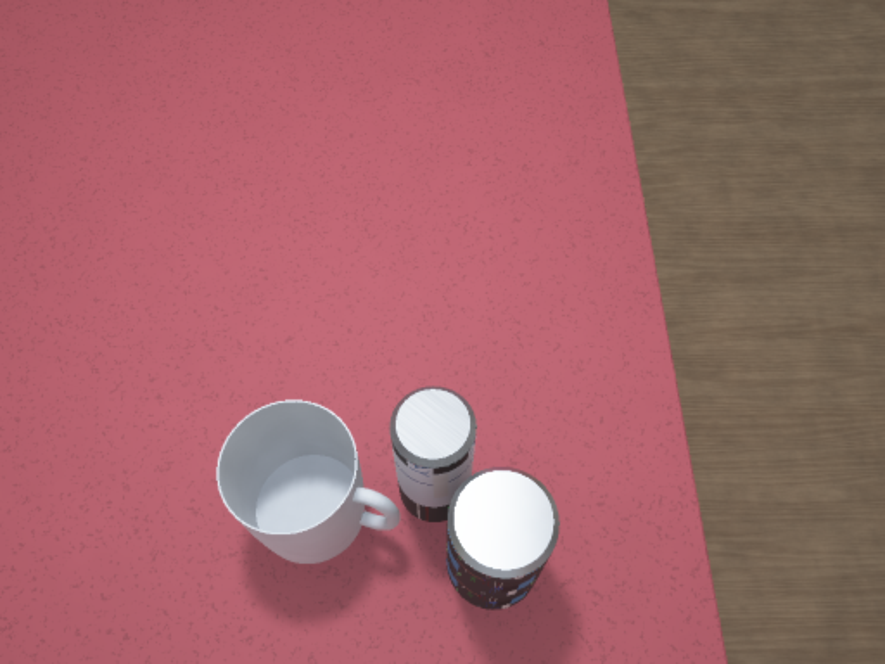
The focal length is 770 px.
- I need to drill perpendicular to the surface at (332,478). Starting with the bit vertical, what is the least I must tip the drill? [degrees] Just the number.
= 0
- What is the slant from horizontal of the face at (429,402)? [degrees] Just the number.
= 0
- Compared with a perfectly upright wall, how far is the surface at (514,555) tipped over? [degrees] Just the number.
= 90
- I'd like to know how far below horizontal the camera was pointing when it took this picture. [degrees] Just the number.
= 62
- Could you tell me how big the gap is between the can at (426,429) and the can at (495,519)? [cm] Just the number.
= 1
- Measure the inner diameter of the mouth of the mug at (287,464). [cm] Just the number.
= 9
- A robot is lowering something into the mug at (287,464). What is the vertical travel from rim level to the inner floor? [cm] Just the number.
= 9
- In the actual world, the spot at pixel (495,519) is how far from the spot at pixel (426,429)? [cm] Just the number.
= 7
